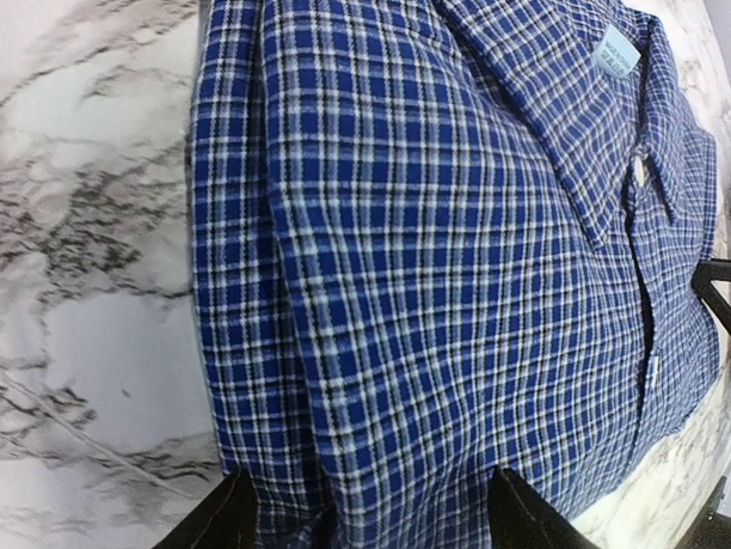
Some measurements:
Q1. What distance is the point at (442, 46) from the camera at?
[A] 6.7 centimeters
[B] 4.1 centimeters
[C] 11.0 centimeters
A1. C

Q2. Please determine how far apart the point at (56, 146) and the point at (384, 89) are.
[A] 16.9 centimeters
[B] 8.6 centimeters
A2. B

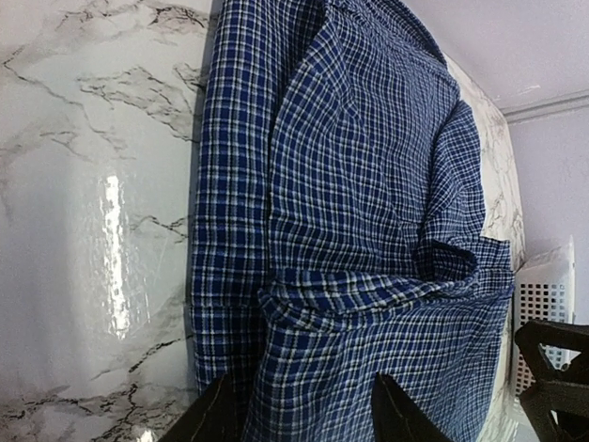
Q3. What distance is the point at (97, 17) from the camera at?
[A] 9.5 centimeters
[B] 4.6 centimeters
[C] 2.2 centimeters
[D] 1.1 centimeters
A3. A

Q4. Please determine how far apart the point at (97, 17) and the point at (541, 260) are.
[A] 60.8 centimeters
[B] 110.1 centimeters
A4. A

